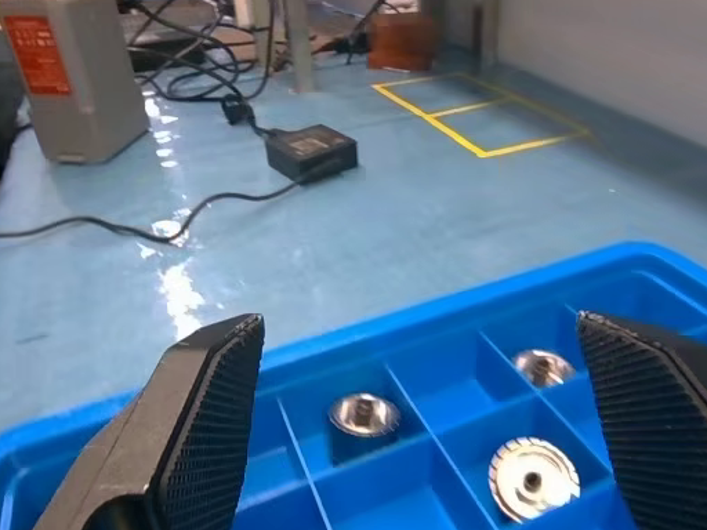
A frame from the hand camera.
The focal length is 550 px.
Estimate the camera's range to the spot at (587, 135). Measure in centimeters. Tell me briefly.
It's about 59.5 cm away.
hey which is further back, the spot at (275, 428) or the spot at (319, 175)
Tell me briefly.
I think the spot at (319, 175).
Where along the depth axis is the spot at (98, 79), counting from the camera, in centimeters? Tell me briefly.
Looks like 53.7 cm.
